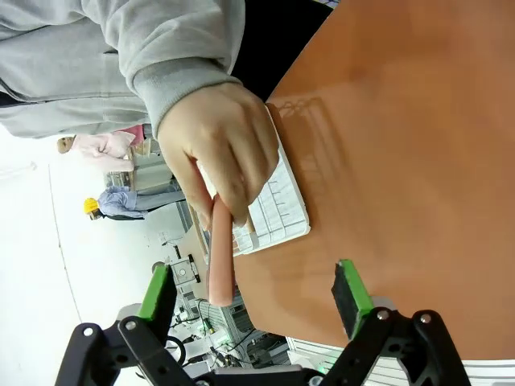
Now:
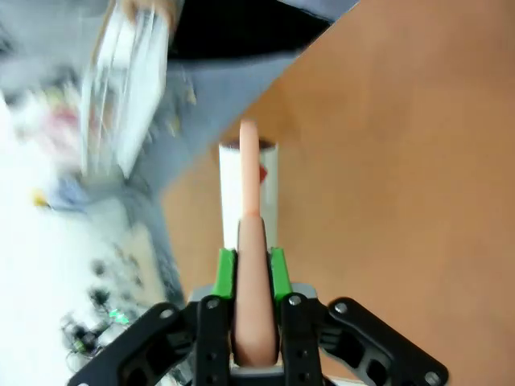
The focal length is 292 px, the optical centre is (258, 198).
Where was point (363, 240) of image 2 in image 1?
[379, 216]
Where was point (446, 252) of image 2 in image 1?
[452, 221]
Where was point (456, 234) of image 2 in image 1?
[460, 202]
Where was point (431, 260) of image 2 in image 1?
[440, 230]
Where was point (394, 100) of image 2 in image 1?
[390, 83]
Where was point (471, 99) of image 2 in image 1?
[457, 71]
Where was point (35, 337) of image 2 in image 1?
hidden
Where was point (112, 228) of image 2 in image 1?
[168, 230]
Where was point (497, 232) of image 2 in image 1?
[498, 198]
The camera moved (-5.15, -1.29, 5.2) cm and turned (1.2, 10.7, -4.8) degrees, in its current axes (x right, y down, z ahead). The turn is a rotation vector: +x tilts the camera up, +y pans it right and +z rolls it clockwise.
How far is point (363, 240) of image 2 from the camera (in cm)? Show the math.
Match in image 1: (379, 216)
Lens distortion: too large to triangulate
Depth ≈ 41.7 cm
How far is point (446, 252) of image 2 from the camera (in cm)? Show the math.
Match in image 1: (452, 221)
Lens distortion: too large to triangulate
Depth ≈ 31.6 cm
